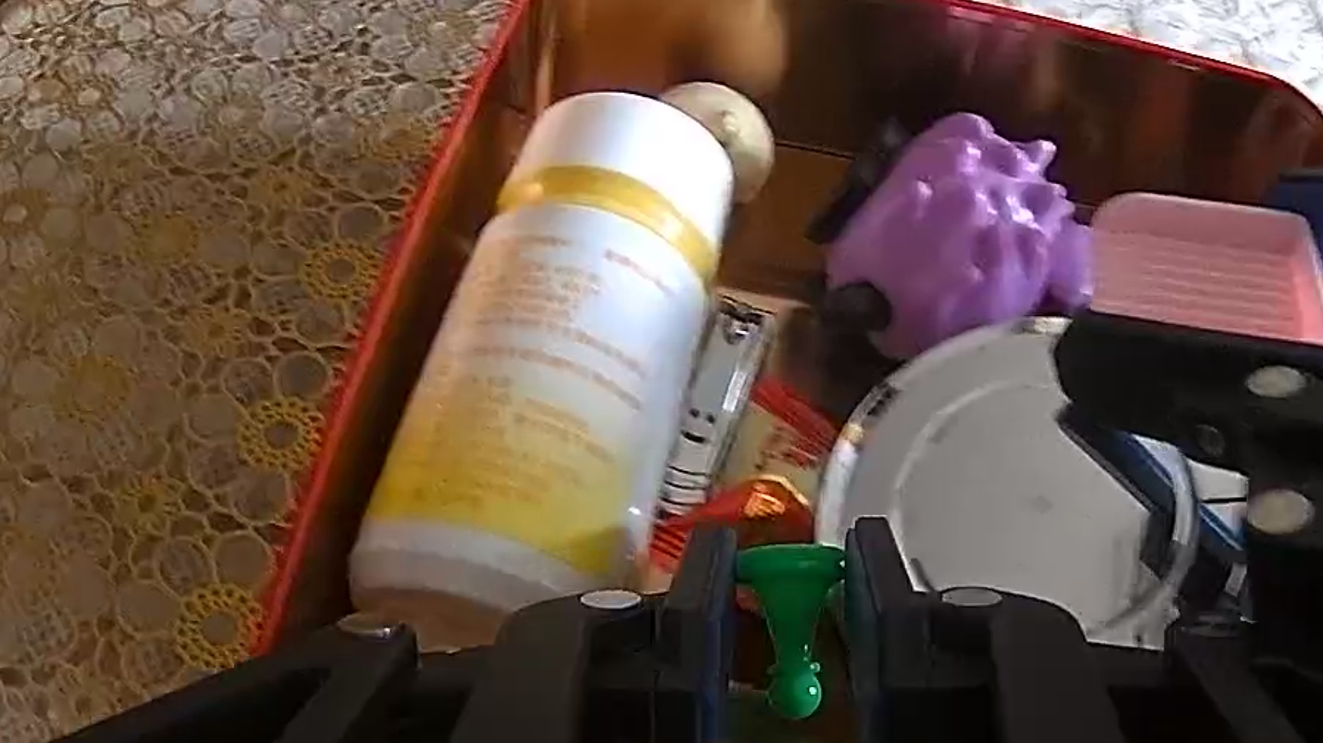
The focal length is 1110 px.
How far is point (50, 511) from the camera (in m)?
0.191
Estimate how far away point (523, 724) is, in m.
0.076
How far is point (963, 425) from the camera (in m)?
0.184
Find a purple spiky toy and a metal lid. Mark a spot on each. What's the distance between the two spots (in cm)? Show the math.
Purple spiky toy: at (966, 236), depth: about 20.4 cm
Metal lid: at (966, 455), depth: about 18.0 cm
Offset across the image: about 3.8 cm
Depth offset = 20.4 - 18.0 = 2.4 cm
Straight-line distance = sqrt(offset across the image^2 + depth offset^2) = sqrt(3.8^2 + 2.4^2) = 4.5 cm
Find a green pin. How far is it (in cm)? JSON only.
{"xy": [795, 580], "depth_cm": 14.1}
